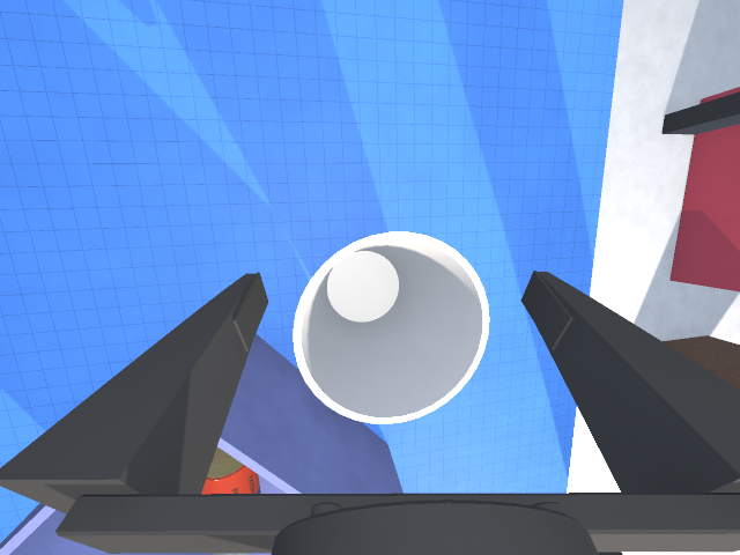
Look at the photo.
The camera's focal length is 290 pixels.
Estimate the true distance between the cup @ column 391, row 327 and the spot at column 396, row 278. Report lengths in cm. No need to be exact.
3
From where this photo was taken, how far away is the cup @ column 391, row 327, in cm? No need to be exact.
18
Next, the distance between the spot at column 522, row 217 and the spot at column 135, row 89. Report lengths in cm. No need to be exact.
25
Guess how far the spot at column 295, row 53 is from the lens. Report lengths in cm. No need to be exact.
16
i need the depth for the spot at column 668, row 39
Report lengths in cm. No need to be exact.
97
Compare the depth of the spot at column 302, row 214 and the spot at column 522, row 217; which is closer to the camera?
spot at column 302, row 214
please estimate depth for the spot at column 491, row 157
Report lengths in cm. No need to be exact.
19
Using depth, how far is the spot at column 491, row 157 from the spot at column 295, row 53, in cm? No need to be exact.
14
